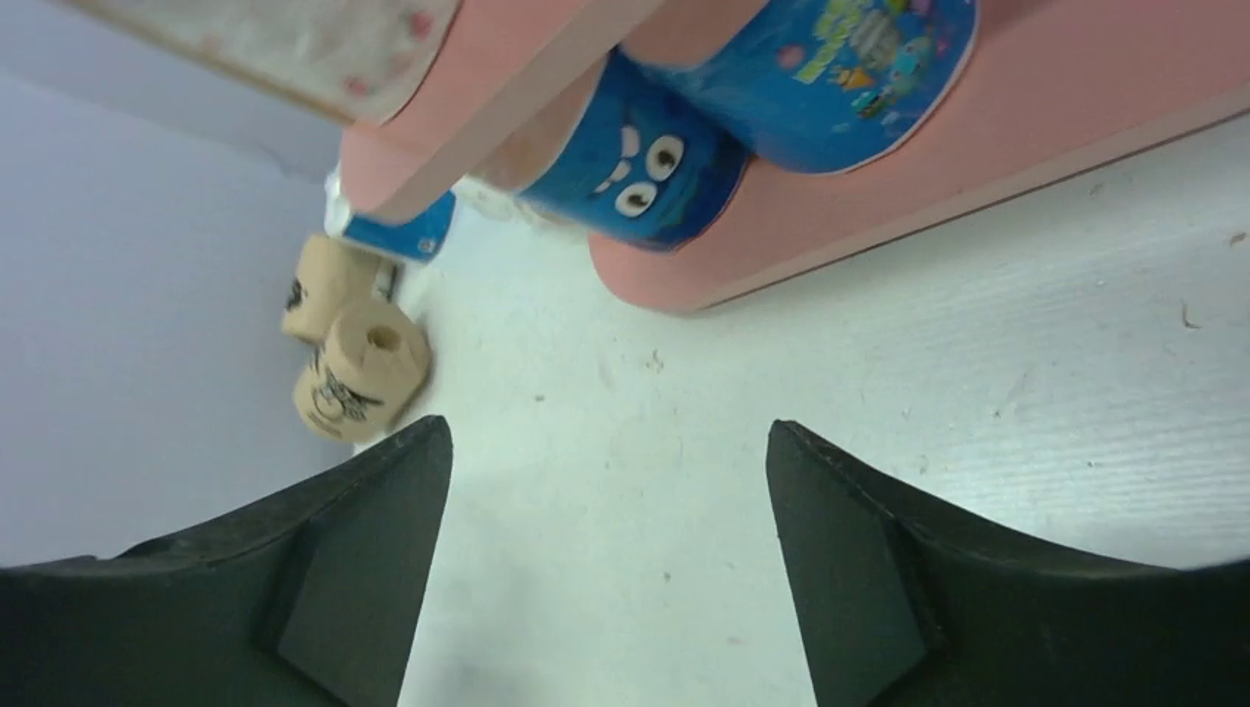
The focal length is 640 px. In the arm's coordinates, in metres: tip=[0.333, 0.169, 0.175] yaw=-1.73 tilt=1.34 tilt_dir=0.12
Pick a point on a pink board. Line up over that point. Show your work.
Pink board: pixel (1100, 77)
Spot straight below the gripper: (937, 492)
Offset right in the image ≈ 0.090 m
Offset up in the image ≈ 0.132 m
Image right, in the arm's axes = (cos(yaw), sin(yaw)) = (cos(-1.73), sin(-1.73)) = (-0.159, -0.987)
Image up, in the arm's axes = (-sin(yaw), cos(yaw)) = (0.987, -0.159)
Move = offset right × image right + offset up × image up = 0.090 × (-0.159, -0.987) + 0.132 × (0.987, -0.159) = (0.116, -0.110) m
New position = tip + move = (0.333, 0.169) + (0.116, -0.110) = (0.449, 0.059) m
Distance to move = √(0.116² + (-0.110)²) = 0.160 m
Already lined up (within 0.02 m)? 0.160 ≥ 0.02, so no
